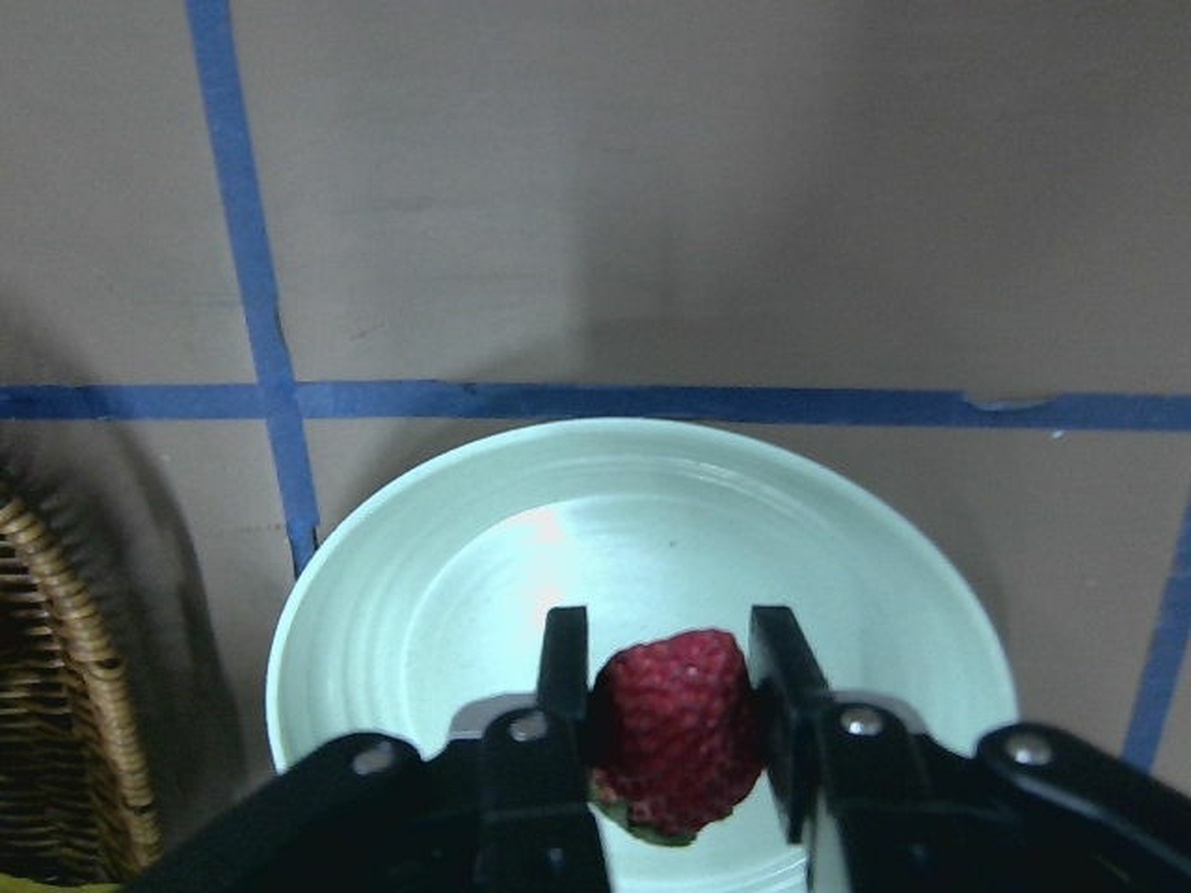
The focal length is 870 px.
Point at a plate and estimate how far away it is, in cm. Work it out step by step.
Position in the image: (663, 525)
Edges: (291, 598), (961, 580)
Size in pixels = √((961 - 291)² + (598 - 580)²) = 670 px
Real size ≈ 16.2 cm
Distance = focal length × real size / size in pixels = 870 × 16.2 / 670 = 21.0 cm
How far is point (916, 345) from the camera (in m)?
0.207
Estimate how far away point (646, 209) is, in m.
0.200
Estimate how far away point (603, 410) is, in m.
0.220
